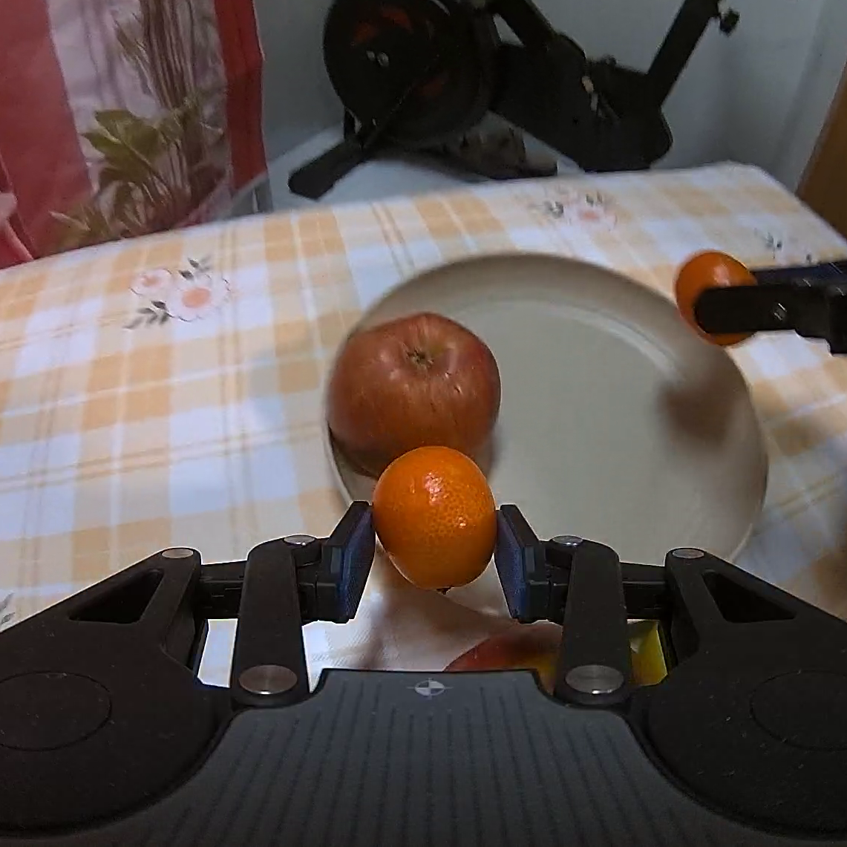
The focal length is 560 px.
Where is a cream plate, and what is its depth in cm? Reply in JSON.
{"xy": [626, 439], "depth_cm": 24.5}
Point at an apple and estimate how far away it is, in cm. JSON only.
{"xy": [411, 382], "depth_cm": 19.1}
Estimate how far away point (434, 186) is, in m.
1.301
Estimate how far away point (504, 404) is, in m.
0.254
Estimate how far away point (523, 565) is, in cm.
11.1
